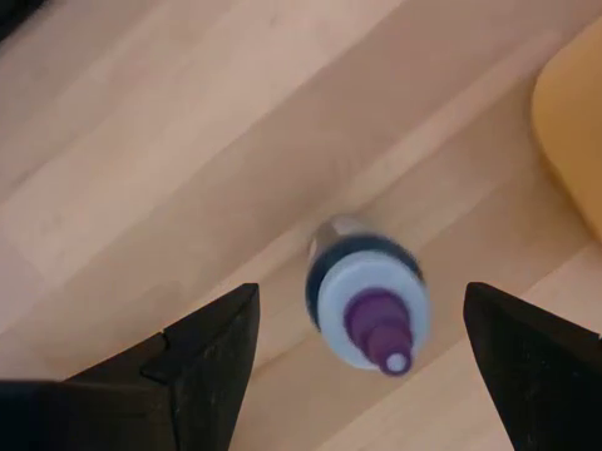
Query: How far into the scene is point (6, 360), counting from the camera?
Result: About 19.7 cm
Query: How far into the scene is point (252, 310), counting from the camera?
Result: About 9.7 cm
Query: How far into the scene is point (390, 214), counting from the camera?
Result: About 18.7 cm
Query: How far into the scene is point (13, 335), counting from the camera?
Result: About 19.6 cm
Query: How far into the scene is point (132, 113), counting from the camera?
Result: About 18.5 cm
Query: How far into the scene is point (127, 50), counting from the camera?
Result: About 18.2 cm
